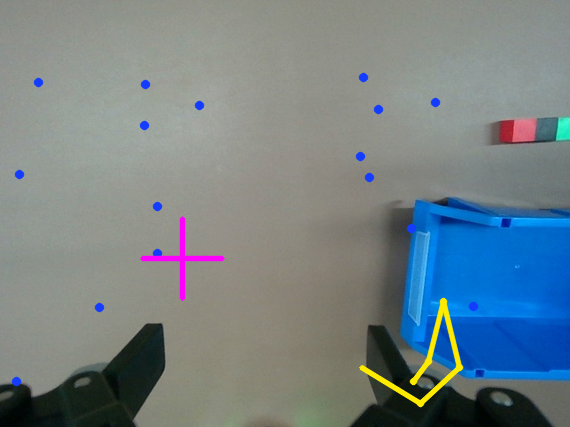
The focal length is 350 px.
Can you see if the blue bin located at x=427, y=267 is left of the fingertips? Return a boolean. False
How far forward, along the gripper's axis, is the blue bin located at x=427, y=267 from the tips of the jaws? That'd be 376 mm.
